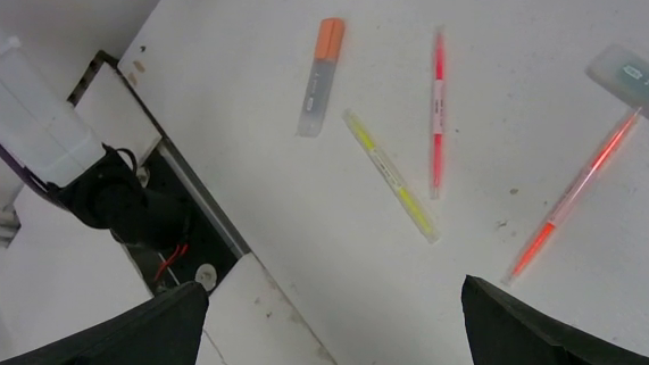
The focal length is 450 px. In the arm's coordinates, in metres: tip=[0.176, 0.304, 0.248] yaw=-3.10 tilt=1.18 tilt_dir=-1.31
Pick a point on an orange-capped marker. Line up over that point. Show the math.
Orange-capped marker: pixel (332, 26)
Where the gripper would land: (482, 319)
Error right in the image ~ -0.111 m
Error up in the image ~ 0.283 m
Image right, in the arm's axes = (cos(yaw), sin(yaw)) = (cos(-3.10), sin(-3.10)) = (-0.999, -0.042)
Image up, in the arm's axes = (-sin(yaw), cos(yaw)) = (0.042, -0.999)
Move = error right * image right + error up * image up = -0.111 * (-0.999, -0.042) + 0.283 * (0.042, -0.999) = (0.123, -0.278) m
Goal = tip + move = (0.176, 0.304) + (0.123, -0.278) = (0.299, 0.026) m
Distance to move = sqrt(0.123**2 + (-0.278)**2) = 0.304 m
Lined up before moving (within 0.02 m)? 0.304 >= 0.02, so no
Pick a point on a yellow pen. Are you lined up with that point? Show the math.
Yellow pen: pixel (418, 214)
Where the gripper would land: (482, 319)
Error right in the image ~ -0.043 m
Error up in the image ~ 0.088 m
Image right, in the arm's axes = (cos(yaw), sin(yaw)) = (cos(-3.10), sin(-3.10)) = (-0.999, -0.042)
Image up, in the arm's axes = (-sin(yaw), cos(yaw)) = (0.042, -0.999)
Move = error right * image right + error up * image up = -0.043 * (-0.999, -0.042) + 0.088 * (0.042, -0.999) = (0.047, -0.086) m
Goal = tip + move = (0.176, 0.304) + (0.047, -0.086) = (0.223, 0.218) m
Distance to move = sqrt(0.047**2 + (-0.086)**2) = 0.098 m
Lined up (within 0.02 m)? 0.098 >= 0.02, so no
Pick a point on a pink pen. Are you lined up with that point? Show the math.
Pink pen: pixel (439, 86)
Where the gripper would land: (482, 319)
Error right in the image ~ -0.015 m
Error up in the image ~ 0.194 m
Image right, in the arm's axes = (cos(yaw), sin(yaw)) = (cos(-3.10), sin(-3.10)) = (-0.999, -0.042)
Image up, in the arm's axes = (-sin(yaw), cos(yaw)) = (0.042, -0.999)
Move = error right * image right + error up * image up = -0.015 * (-0.999, -0.042) + 0.194 * (0.042, -0.999) = (0.023, -0.193) m
Goal = tip + move = (0.176, 0.304) + (0.023, -0.193) = (0.199, 0.111) m
Distance to move = sqrt(0.023**2 + (-0.193)**2) = 0.194 m
Lined up (within 0.02 m)? 0.194 >= 0.02, so no
